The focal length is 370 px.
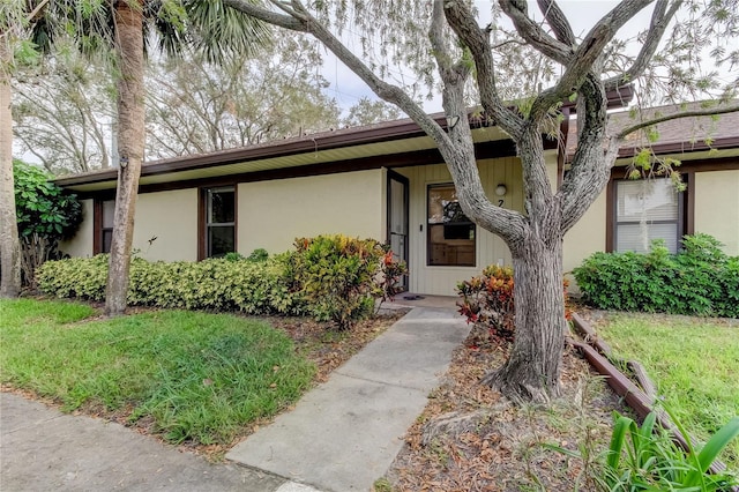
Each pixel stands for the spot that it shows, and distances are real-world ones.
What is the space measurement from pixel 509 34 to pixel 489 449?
13.5 ft

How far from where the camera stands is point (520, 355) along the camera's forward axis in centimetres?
298

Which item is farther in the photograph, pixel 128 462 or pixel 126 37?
pixel 126 37

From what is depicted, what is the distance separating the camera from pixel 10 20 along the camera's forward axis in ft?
10.4

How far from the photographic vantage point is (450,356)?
3.88m

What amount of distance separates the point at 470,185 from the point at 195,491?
282cm

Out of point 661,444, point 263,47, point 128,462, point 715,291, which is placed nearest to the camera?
point 661,444

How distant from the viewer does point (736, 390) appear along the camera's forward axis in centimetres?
293

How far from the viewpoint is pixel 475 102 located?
15.1 feet

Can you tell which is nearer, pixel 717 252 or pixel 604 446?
pixel 604 446

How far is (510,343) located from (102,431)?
3.73 m

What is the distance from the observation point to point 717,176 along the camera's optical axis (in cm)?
577

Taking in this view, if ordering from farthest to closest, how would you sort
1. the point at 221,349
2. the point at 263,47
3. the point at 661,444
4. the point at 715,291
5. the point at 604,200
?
the point at 263,47 → the point at 604,200 → the point at 715,291 → the point at 221,349 → the point at 661,444

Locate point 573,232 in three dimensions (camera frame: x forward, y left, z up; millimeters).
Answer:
(6367, -3517, 229)

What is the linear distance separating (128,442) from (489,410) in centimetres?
260

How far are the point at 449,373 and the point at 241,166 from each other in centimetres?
611

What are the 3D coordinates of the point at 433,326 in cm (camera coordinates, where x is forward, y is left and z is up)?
(489, -85, -106)

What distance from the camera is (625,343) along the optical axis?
4039mm

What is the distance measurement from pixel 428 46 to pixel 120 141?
511 centimetres

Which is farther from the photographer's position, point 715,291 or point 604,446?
point 715,291

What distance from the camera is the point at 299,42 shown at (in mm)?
5094

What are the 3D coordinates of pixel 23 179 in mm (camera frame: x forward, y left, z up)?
(9148, 8574, 1646)

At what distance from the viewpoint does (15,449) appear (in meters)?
2.57
